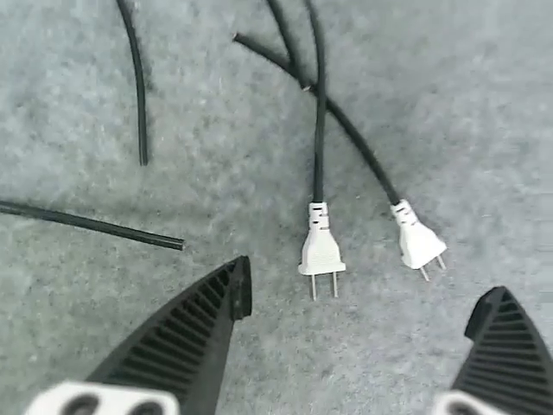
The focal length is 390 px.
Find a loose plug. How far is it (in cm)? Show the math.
Pixel: (321, 251)
Endpoints: (301, 256), (338, 245)
Apparent size = √((338 − 301)² + (256 − 245)²) = 39 px
Actual size ≈ 2.1 cm
Distance = focal length × actual size ÷ apparent size = 390 × 2.1 ÷ 39 = 21.0 cm
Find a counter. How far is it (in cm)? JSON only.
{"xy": [484, 104], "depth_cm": 23.7}
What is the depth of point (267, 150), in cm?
20.5
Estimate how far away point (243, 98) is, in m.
0.20
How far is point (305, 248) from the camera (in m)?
0.21
